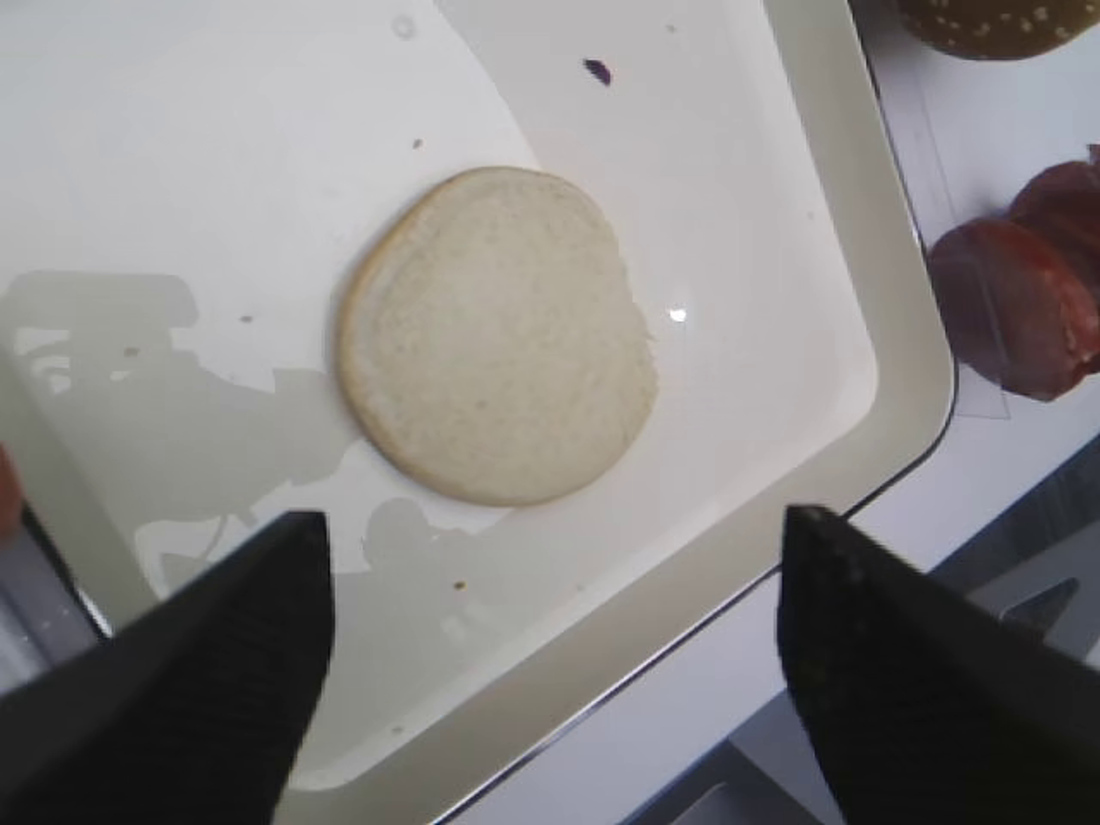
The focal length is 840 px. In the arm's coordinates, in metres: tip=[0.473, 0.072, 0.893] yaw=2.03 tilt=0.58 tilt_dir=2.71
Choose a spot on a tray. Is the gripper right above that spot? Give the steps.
Tray: pixel (208, 155)
Spot straight below the gripper: (356, 471)
Error right in the picture ≈ -0.035 m
Error up in the picture ≈ 0.078 m
Picture right, in the arm's axes = (cos(yaw), sin(yaw)) = (cos(2.03), sin(2.03)) = (-0.443, 0.896)
Picture up, in the arm's axes = (-sin(yaw), cos(yaw)) = (-0.896, -0.443)
Move = error right * picture right + error up * picture up = -0.035 * (-0.443, 0.896) + 0.078 * (-0.896, -0.443) = (-0.054, -0.066) m
New position = tip + move = (0.473, 0.072) + (-0.054, -0.066) = (0.419, 0.006) m
Distance to move = sqrt((-0.054)^2 + (-0.066)^2) = 0.085 m
Lined up (within 0.02 m)? 0.085 >= 0.02, so no
